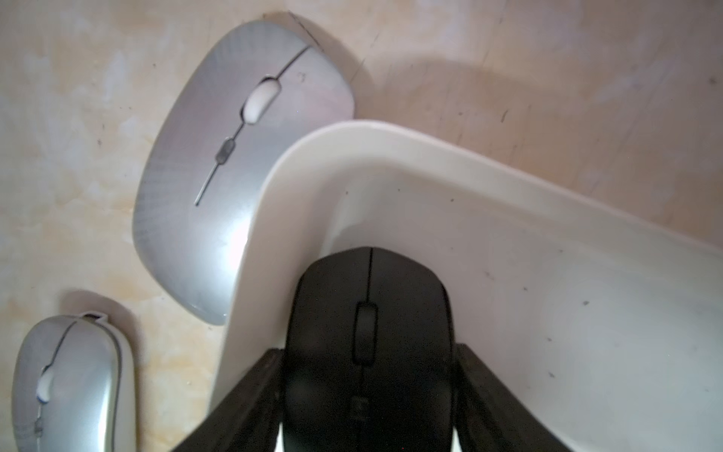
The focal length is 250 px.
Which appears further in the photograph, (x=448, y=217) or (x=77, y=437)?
(x=77, y=437)

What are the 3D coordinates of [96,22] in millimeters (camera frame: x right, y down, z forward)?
(-117, -82, 111)

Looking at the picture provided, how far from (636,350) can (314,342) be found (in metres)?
0.11

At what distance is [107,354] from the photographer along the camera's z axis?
0.12 m

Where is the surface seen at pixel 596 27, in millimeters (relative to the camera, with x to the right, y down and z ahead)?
(74, -57, 79)

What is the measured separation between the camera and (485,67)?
86 mm

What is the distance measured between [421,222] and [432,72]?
0.163ft

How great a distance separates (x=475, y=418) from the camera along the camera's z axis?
7.2cm

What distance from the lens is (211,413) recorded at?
62 millimetres

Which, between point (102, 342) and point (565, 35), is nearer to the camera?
point (565, 35)

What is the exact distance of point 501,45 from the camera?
85 millimetres

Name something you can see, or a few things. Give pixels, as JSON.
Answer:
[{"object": "black mouse", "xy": [368, 332]}]

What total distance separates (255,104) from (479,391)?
0.10 meters

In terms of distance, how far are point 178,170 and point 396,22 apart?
3.60 inches

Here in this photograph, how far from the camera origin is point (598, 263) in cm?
8.5

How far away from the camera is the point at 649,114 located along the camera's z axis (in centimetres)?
8.0

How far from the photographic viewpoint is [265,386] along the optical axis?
0.239 ft

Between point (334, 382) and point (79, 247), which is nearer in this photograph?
point (334, 382)
